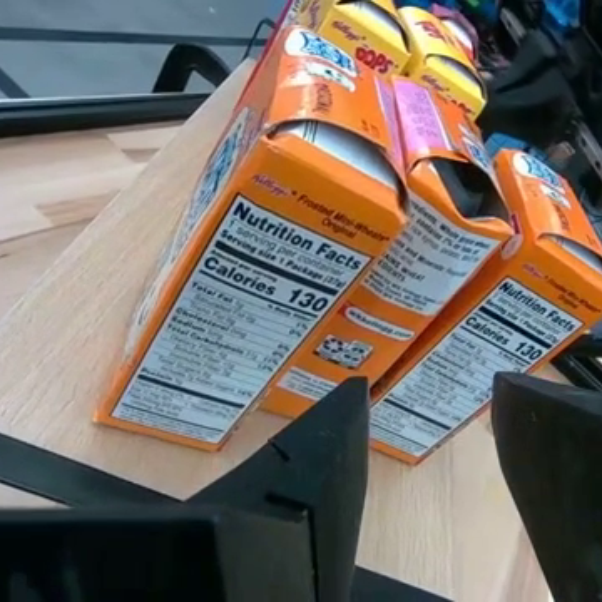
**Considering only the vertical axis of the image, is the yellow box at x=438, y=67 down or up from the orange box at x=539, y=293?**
up

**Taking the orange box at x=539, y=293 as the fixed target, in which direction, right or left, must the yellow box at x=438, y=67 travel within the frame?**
right

